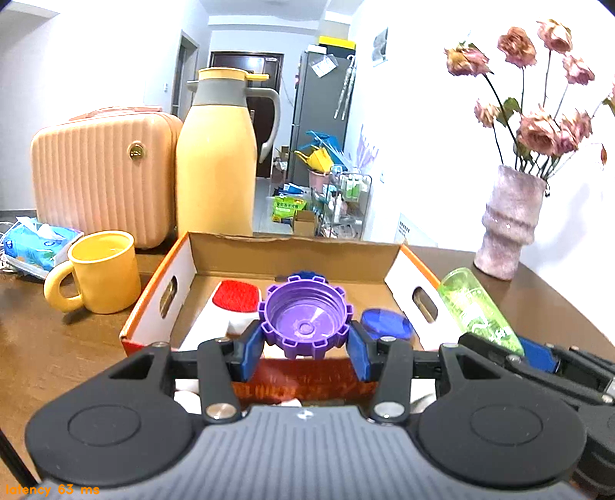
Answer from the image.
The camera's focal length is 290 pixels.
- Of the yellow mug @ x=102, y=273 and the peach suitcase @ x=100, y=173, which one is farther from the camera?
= peach suitcase
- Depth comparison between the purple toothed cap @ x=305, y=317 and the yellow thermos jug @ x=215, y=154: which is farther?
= yellow thermos jug
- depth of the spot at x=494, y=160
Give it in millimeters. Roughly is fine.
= 800
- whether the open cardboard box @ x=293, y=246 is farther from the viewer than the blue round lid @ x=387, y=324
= Yes
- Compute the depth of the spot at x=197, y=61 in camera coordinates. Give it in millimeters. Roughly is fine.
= 3164
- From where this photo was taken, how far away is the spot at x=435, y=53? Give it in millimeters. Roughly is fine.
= 1069
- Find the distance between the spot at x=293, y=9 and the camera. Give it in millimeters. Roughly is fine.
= 2847
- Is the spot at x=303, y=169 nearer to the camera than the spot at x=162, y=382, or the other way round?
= spot at x=162, y=382
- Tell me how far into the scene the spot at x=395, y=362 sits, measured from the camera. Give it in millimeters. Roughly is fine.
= 86
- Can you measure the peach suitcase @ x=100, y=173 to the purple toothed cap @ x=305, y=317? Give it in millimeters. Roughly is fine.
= 423
